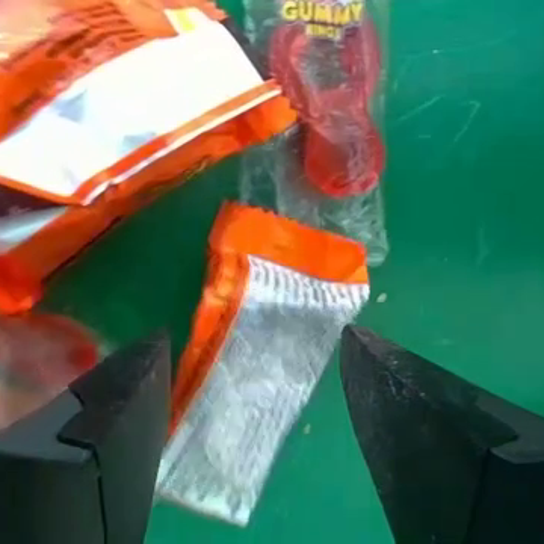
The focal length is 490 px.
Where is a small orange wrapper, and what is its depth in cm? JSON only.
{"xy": [262, 355], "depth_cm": 11.2}
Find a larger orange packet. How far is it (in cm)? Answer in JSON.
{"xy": [37, 129], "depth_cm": 9.1}
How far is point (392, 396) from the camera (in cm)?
8.2
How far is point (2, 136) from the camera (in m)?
0.09
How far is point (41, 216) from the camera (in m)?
0.09
